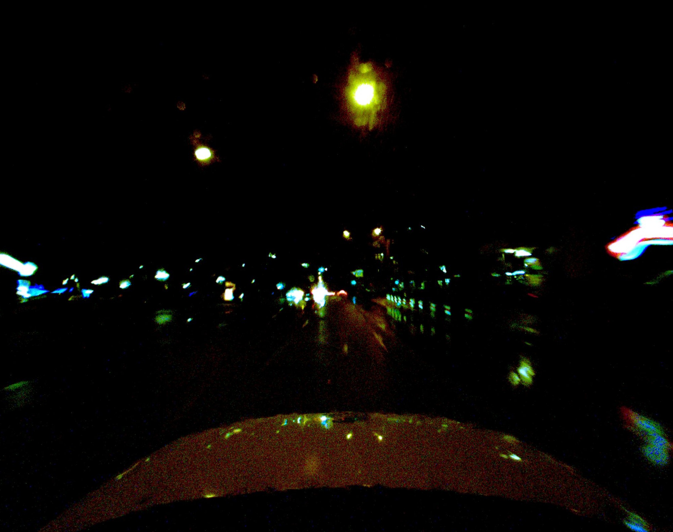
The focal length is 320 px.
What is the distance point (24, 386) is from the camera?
5475mm

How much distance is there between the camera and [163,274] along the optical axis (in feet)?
102

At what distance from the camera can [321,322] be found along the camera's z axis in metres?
13.0

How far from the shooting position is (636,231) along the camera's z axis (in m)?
9.59

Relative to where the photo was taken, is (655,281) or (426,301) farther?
(426,301)

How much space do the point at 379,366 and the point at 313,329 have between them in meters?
5.60

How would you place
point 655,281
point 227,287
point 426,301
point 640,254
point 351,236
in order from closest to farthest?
point 655,281, point 640,254, point 426,301, point 227,287, point 351,236

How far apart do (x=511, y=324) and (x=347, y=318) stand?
7216 mm

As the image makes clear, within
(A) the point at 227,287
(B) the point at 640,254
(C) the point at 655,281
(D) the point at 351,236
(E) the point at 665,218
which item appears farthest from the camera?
(D) the point at 351,236

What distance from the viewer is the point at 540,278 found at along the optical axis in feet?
49.5

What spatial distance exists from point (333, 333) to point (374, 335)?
4.60ft

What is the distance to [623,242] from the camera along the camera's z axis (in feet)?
33.0

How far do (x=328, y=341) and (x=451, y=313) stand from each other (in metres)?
6.45

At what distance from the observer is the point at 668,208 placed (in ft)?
28.2

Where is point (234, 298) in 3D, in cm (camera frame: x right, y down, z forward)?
(-1489, 475, 4737)

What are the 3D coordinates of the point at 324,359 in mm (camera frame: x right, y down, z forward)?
(-247, 1848, 6379)

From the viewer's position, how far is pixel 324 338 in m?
8.93

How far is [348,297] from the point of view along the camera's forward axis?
57.7 metres

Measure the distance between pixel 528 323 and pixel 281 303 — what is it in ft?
198

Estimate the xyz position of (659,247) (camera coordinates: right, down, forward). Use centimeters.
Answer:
(885, -48, 890)

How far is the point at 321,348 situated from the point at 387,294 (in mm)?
23865
